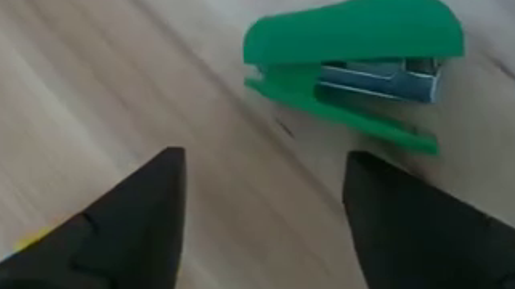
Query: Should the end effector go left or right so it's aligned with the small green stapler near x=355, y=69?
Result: Right.
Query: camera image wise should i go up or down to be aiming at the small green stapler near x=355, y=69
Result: Up.
